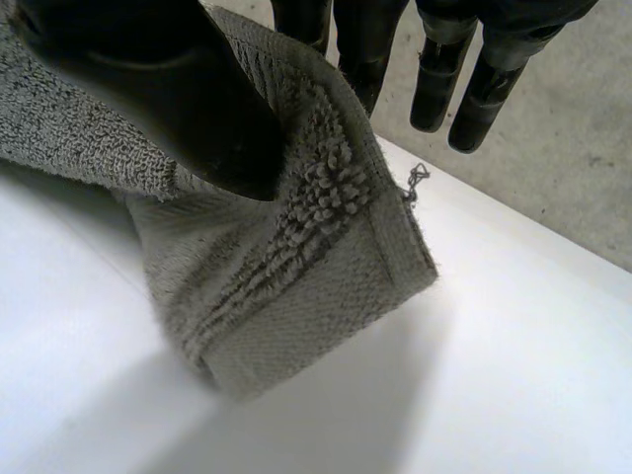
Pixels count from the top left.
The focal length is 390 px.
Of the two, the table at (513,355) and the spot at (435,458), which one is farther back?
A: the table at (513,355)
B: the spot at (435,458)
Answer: A
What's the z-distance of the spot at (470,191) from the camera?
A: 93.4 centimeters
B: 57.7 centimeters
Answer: B
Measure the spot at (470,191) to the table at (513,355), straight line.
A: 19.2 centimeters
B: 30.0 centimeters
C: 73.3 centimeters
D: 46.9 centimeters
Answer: B
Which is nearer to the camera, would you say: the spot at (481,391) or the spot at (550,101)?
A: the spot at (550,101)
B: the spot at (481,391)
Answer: B
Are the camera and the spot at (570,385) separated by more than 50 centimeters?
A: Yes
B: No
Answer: B
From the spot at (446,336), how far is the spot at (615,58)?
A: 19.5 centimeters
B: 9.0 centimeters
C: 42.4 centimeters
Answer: C
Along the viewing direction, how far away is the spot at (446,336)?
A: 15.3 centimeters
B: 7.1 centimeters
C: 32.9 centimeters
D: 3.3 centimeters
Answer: C
